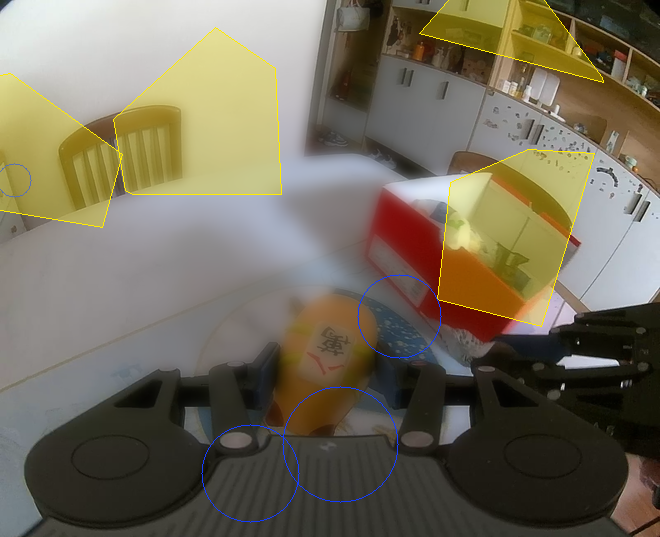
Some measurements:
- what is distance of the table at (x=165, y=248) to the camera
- Approx. 37.1 centimetres.
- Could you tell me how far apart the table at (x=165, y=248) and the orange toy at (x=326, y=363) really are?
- Approx. 33.6 centimetres.
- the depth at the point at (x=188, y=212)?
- Approx. 43.4 centimetres.
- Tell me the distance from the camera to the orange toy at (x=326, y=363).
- Approx. 12.4 centimetres.
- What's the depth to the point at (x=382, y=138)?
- Approx. 245.8 centimetres.
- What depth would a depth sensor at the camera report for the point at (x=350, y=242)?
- Approx. 43.9 centimetres.
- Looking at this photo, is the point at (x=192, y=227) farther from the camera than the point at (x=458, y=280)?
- Yes.
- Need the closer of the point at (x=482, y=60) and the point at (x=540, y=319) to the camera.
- The point at (x=540, y=319).
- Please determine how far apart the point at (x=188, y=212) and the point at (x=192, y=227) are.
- Approx. 4.3 centimetres.
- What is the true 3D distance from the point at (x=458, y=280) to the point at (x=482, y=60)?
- Approx. 236.4 centimetres.
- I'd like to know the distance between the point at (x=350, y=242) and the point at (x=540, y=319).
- Approx. 31.7 centimetres.
